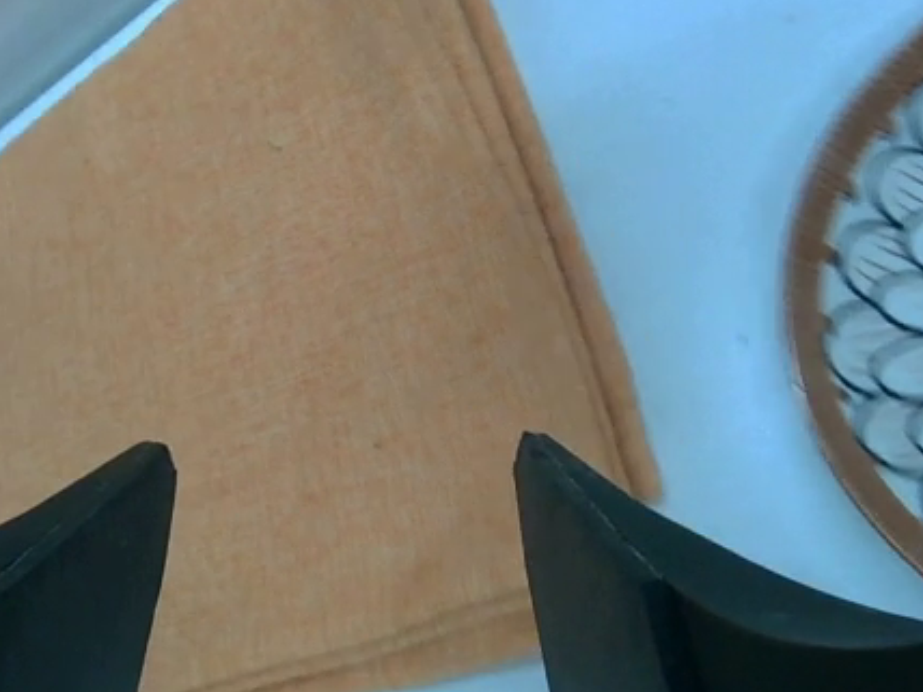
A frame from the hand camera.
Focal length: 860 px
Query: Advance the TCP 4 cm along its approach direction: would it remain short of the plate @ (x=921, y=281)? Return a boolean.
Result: True
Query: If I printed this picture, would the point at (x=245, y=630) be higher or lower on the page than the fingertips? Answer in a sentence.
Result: The point at (x=245, y=630) is lower in the picture.
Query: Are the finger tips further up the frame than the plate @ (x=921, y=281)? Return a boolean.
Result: False.
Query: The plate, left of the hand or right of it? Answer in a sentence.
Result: From the hand's current position, the plate is to the right.
